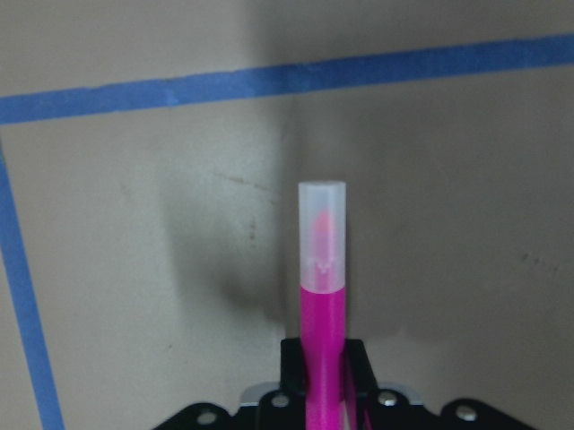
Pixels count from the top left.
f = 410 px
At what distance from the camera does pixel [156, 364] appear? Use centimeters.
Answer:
~18.1 centimeters.
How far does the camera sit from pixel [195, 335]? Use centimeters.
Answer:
~17.8 centimeters.
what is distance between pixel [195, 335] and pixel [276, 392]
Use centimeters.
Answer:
~7.2 centimeters.
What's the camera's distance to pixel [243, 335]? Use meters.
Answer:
~0.178 meters.
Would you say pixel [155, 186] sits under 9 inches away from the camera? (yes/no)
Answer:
Yes.
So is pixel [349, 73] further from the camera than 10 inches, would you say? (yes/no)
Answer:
No.
